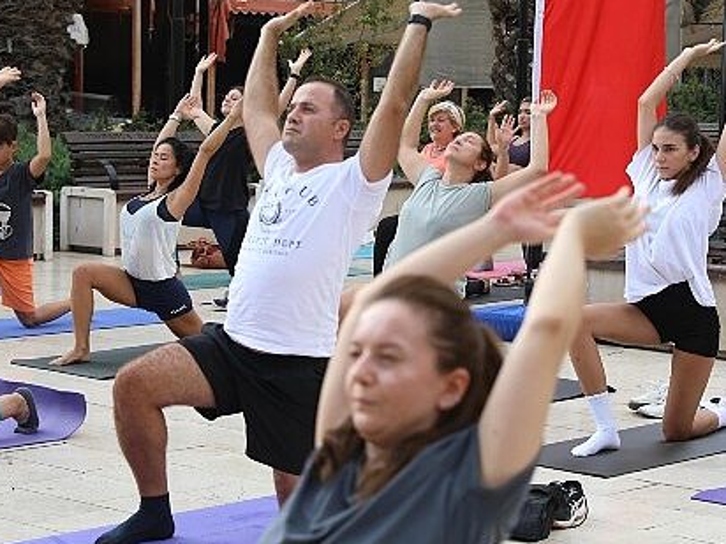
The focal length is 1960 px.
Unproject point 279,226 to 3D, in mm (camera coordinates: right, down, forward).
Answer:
(-271, -149, 6373)

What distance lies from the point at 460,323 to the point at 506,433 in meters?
0.20

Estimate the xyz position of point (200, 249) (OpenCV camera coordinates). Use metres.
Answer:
(-1.45, -0.20, 17.51)

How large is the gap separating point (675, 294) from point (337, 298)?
298cm

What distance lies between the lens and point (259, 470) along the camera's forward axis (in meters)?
8.62

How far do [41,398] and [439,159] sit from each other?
3.15 metres

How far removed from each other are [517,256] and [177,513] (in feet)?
35.9

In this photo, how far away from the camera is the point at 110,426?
9692 millimetres

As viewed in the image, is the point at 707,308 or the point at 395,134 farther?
the point at 707,308

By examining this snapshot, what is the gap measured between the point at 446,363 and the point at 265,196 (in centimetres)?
335

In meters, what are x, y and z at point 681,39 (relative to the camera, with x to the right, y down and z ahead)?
(4.69, -3.43, 28.86)

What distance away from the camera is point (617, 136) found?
11486 millimetres

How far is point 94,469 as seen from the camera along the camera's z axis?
28.3ft

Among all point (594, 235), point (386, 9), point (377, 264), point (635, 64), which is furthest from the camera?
point (386, 9)

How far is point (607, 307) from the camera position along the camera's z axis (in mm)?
9153

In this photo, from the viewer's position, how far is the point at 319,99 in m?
6.28

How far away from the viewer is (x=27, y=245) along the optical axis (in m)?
13.0

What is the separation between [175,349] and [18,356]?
570cm

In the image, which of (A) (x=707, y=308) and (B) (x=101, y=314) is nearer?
(A) (x=707, y=308)

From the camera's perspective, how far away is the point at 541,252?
1391 centimetres

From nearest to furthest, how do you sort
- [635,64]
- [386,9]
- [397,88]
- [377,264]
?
[397,88] → [635,64] → [377,264] → [386,9]

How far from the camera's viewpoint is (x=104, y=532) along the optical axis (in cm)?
716
